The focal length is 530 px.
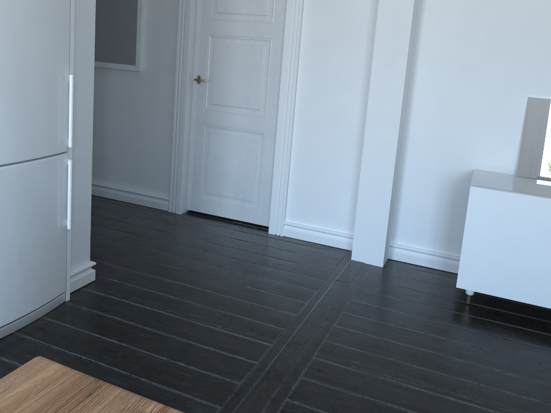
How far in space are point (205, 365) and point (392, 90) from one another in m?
2.04

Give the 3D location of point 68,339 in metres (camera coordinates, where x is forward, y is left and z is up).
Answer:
(2.59, 0.97, -0.62)

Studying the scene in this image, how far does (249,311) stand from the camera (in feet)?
9.81

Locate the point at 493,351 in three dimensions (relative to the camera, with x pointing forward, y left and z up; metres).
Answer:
(2.81, -1.10, -0.72)

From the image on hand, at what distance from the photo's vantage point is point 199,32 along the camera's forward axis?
4128 mm

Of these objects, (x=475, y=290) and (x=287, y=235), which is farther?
(x=287, y=235)

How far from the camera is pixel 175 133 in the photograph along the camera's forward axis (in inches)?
171

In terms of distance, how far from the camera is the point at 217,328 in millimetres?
2797

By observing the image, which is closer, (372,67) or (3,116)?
(3,116)

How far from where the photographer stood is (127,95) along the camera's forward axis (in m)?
4.46

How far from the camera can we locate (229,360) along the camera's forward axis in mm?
2538

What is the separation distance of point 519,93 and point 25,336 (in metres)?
3.10

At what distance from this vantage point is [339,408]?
2279 mm

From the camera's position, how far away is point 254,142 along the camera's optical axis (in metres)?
4.17

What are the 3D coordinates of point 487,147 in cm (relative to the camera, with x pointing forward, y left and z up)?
(348, -139, 39)

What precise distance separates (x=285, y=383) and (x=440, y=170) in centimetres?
191

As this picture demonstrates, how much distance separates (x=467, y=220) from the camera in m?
3.10

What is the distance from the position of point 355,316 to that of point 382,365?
18.2 inches

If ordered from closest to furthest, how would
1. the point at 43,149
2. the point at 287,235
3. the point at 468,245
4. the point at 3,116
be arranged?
the point at 3,116 → the point at 43,149 → the point at 468,245 → the point at 287,235

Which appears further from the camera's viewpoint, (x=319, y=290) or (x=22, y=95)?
(x=319, y=290)

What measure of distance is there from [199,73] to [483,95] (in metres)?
2.15

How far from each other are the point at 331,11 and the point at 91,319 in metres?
2.50

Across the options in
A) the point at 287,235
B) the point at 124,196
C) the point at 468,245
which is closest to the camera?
the point at 468,245
